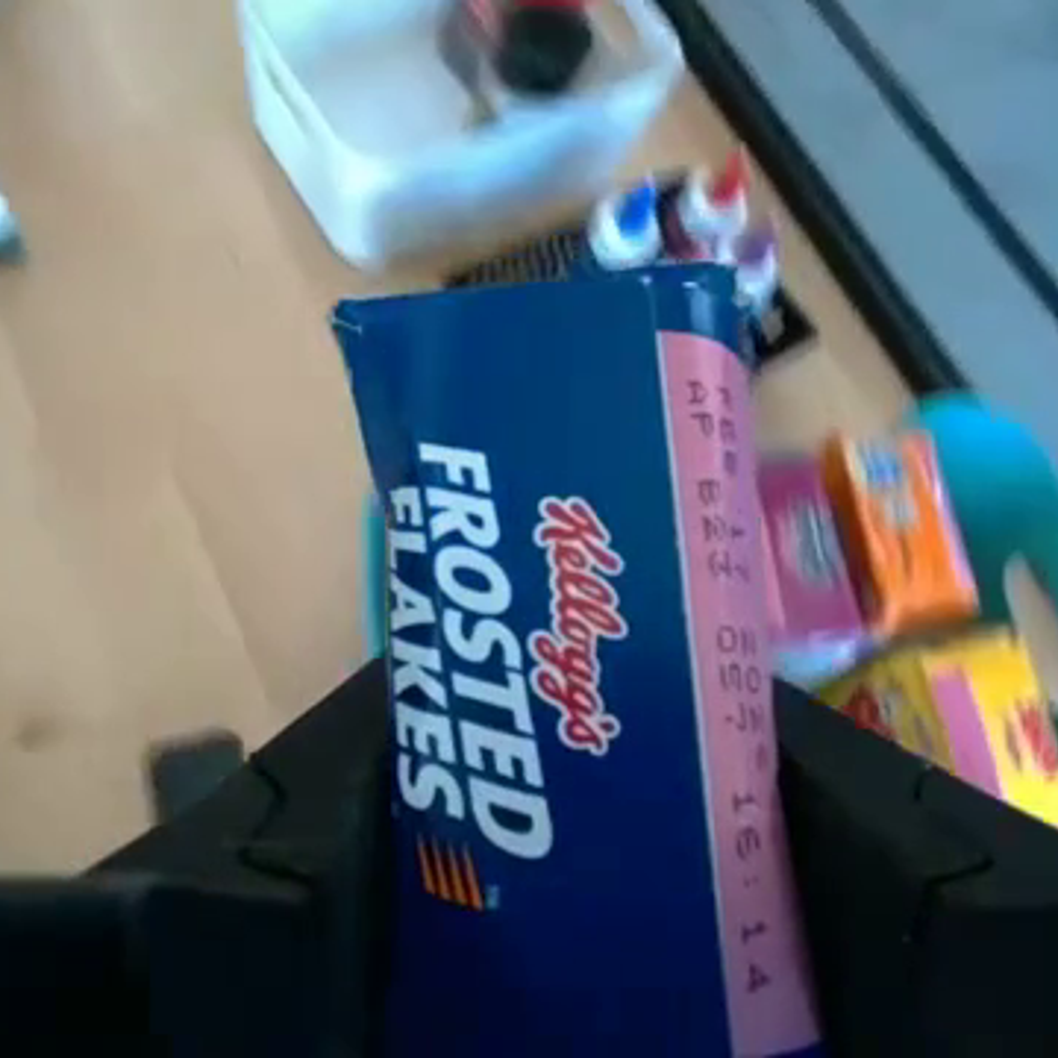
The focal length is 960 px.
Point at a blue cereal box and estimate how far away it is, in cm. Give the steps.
Position in the image: (592, 871)
Edges: (393, 684), (771, 658)
Apparent size = √((771 − 393)² + (684 − 658)²) = 379 px
True size ≈ 3.0 cm
Distance = focal length × true size / apparent size = 960 × 3.0 / 379 = 7.6 cm
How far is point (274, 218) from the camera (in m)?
0.490
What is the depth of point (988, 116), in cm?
190.8
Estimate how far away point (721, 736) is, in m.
0.071
